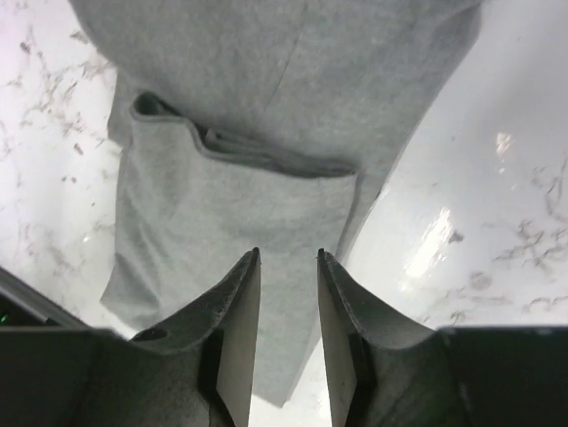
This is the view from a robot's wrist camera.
Operator: If you measured from the camera, how much farther would the surface at (313, 283) be than the surface at (201, 344)? (in cm) Number only.
Robot: 18.7
Operator: the depth at the surface at (266, 205)? (in cm) Number only.
Robot: 22.4
Operator: The surface at (493, 14) from the surface at (311, 290), distance? (in cm) Number only.
Robot: 18.5
Operator: What is the Euclidean distance between the surface at (102, 135) and the surface at (117, 182)? (in cm) Number only.
Robot: 3.9
